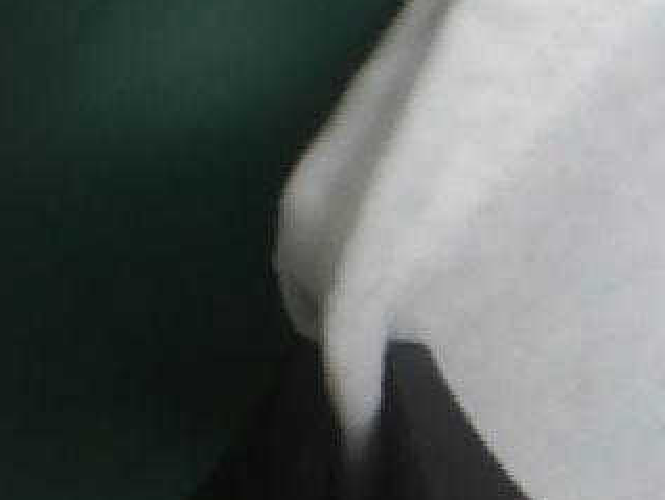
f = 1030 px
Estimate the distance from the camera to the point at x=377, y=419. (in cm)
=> around 10 cm
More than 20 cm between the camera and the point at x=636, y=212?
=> no
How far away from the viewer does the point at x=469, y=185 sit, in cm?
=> around 11 cm
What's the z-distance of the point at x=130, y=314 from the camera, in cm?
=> around 11 cm
